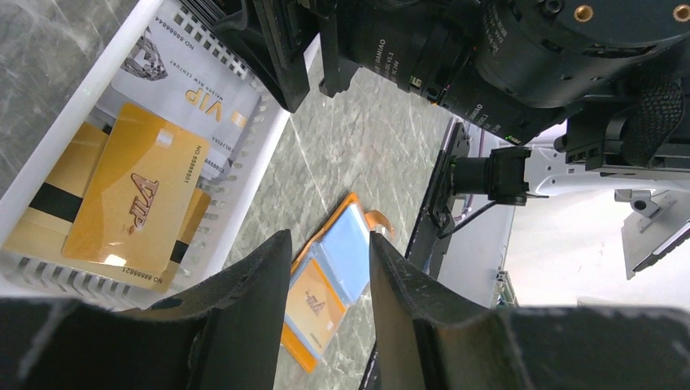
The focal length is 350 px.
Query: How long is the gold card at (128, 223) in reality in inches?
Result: approximately 3.3 in
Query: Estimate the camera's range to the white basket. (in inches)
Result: approximately 6.9 in
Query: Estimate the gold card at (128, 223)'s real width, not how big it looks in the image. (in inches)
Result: approximately 2.1 in
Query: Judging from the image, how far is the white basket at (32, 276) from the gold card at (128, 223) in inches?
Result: approximately 1.9 in
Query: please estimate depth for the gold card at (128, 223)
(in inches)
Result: approximately 7.6 in
